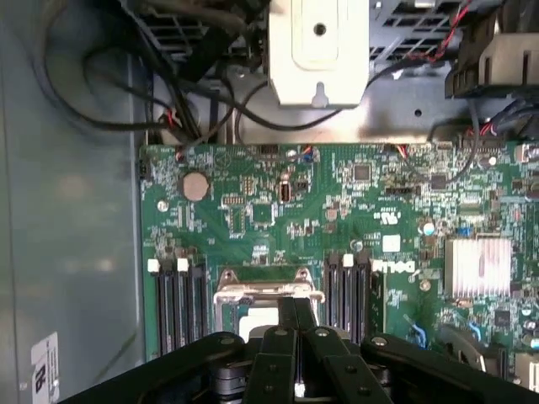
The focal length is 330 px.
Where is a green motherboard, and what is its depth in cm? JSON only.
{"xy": [332, 225], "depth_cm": 24.6}
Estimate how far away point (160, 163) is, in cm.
24.2
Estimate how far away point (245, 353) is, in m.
0.100
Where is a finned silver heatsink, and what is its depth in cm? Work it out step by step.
Position in the image: (477, 264)
Edge pixels: (445, 268), (510, 268)
Size in pixels = 510 − 445 = 65 px
Actual size ≈ 4.8 cm
Depth = focal length × actual size ÷ size in pixels = 330 × 4.8 ÷ 65 = 24.4 cm
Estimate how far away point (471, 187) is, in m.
0.248
